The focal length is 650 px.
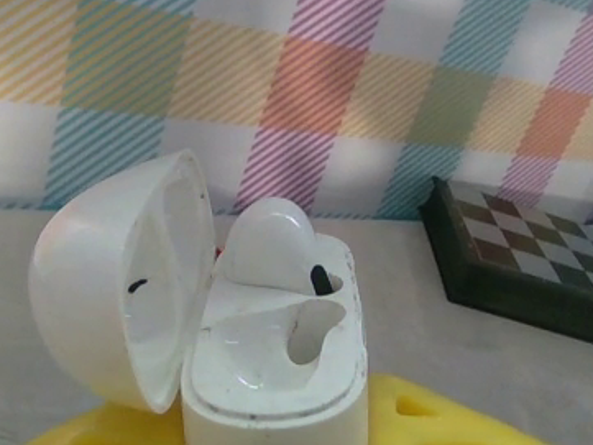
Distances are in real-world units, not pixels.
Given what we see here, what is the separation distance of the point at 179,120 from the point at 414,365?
0.891ft

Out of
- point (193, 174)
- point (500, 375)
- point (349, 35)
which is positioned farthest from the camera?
point (349, 35)

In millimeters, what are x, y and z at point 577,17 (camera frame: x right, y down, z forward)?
(305, -223, 689)

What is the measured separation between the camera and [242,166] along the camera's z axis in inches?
23.38

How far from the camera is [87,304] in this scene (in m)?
0.06

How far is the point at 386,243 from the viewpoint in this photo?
64.3 centimetres

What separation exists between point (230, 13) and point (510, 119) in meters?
0.38

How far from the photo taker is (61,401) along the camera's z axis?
356 millimetres

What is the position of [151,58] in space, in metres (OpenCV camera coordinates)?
(-0.114, -0.129, 0.496)

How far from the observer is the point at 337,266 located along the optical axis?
0.297ft

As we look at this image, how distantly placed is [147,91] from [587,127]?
0.57 metres

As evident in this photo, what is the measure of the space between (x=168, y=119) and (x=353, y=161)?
20.8 centimetres

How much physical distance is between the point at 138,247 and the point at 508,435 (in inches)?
1.77

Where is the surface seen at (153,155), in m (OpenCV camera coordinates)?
(-0.122, -0.058, 0.545)

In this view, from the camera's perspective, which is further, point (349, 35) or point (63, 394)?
point (349, 35)

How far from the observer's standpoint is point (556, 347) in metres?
0.58

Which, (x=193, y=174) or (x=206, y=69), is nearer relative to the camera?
(x=193, y=174)

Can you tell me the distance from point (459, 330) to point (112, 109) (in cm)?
33.8

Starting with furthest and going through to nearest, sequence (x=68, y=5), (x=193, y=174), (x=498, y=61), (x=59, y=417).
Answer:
(x=498, y=61), (x=68, y=5), (x=59, y=417), (x=193, y=174)

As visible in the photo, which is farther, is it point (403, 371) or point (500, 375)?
point (500, 375)

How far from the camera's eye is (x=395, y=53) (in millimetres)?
603

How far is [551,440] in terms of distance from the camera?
467 mm

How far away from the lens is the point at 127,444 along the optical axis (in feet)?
0.23
